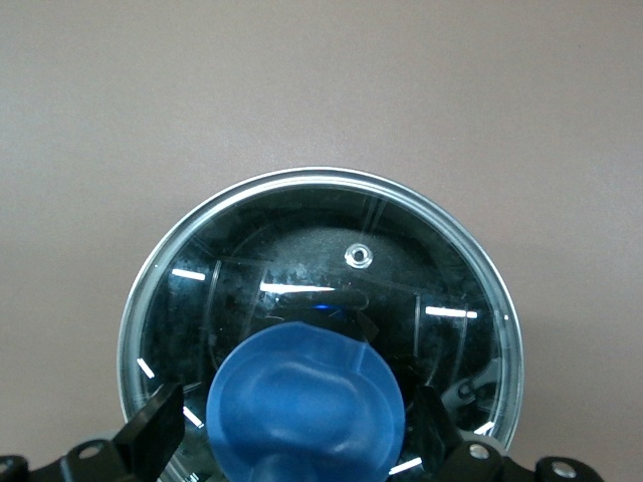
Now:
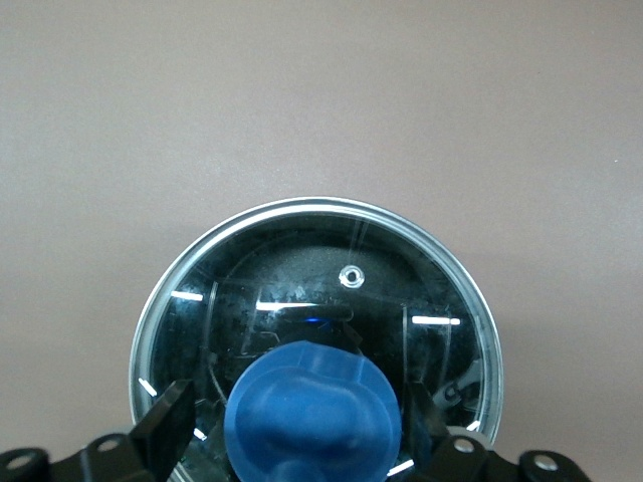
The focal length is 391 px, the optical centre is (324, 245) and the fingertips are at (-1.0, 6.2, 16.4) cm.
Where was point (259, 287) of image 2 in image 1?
[259, 264]
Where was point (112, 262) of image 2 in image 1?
[114, 235]
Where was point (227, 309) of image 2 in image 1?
[222, 285]
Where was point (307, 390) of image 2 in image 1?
[301, 377]
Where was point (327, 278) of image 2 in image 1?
[331, 257]
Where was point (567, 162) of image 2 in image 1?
[605, 146]
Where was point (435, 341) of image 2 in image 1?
[449, 332]
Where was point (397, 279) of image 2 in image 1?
[409, 263]
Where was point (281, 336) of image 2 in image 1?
[281, 318]
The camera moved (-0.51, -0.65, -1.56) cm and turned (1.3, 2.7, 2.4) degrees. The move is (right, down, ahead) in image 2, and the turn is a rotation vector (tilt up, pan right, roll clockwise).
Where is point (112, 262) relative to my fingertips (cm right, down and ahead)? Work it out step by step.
In image 1: (114, 235)
Lens distortion: small
Without the rotation = (114, 235) rotated by (-1.3, -2.7, -2.4) degrees = (90, 253)
Parallax in x = 90 - 112 = -22 px
Pixels from centre = 90 - 324 = -234 px
Depth = (focal length * move right - pixels from centre * move ahead) / parallax = (391 * (-0.51) - (-234) * (-1.56)) / (-22) = (-199.41 - 365.04) / (-22) = -564.45 / (-22) = 25.7 cm
Right of the camera: about -14.2 cm
Down from the camera: about 1.1 cm
From the fingertips = (right, down, depth) - fingertips = (-14.2, 1.1, 25.7) - (-1.0, 6.2, 16.4) = (-13.2, -5.1, 9.3) cm
Between the fingers? no
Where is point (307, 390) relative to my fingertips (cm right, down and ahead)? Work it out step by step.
In image 1: (301, 377)
Lens distortion: small
Without the rotation = (301, 377) rotated by (-1.3, -2.7, -2.4) degrees = (288, 389)
Parallax in x = 288 - 307 = -19 px
Pixels from centre = 288 - 324 = -36 px
Depth = (focal length * move right - pixels from centre * move ahead) / parallax = (391 * (-0.51) - (-36) * (-1.56)) / (-19) = (-199.41 - 56.16) / (-19) = -255.57 / (-19) = 13.5 cm
Right of the camera = (x - centre x) * depth / focal length = (307 - 324) * 13.5 / 391 = -0.6 cm
Down from the camera = (y - centre y) * depth / focal length = (390 - 245) * 13.5 / 391 = 5.0 cm
From the fingertips = (right, down, depth) - fingertips = (-0.6, 5.0, 13.5) - (-1.0, 6.2, 16.4) = (0.4, -1.2, -2.9) cm
Between the fingers? maybe
